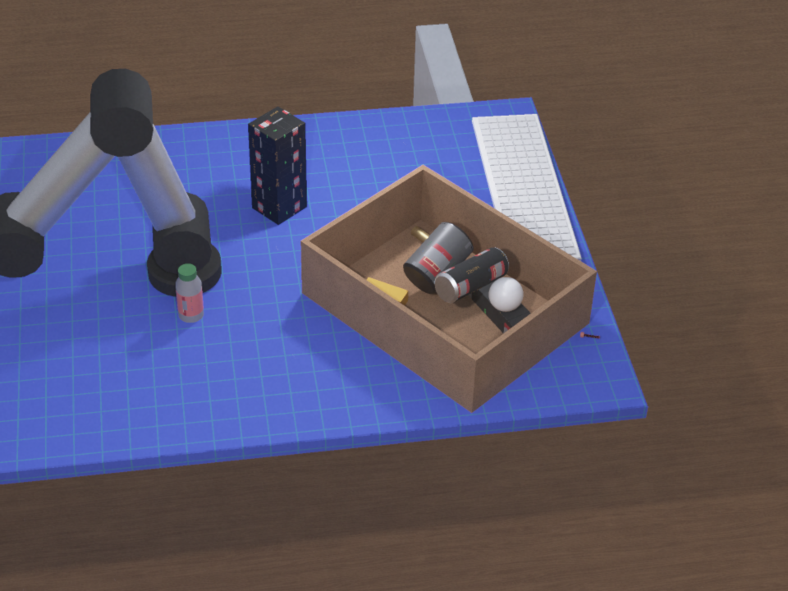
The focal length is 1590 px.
what is distance of the keyboard @ (524, 177) to the camera
Give it in meters. Answer: The keyboard @ (524, 177) sits 2.99 m from the camera.
Depth of the point at (560, 157) from the viewer? Give it in meters. Answer: As far as I can tell, the point at (560, 157) is 4.57 m from the camera.
How far back from the lens is the box @ (277, 165)? Give it in meters. Answer: The box @ (277, 165) has a depth from the camera of 2.80 m.
Say whether the ball @ (506, 294) is located less than 1 m from the camera that shot this. Reply YES or NO. Answer: NO
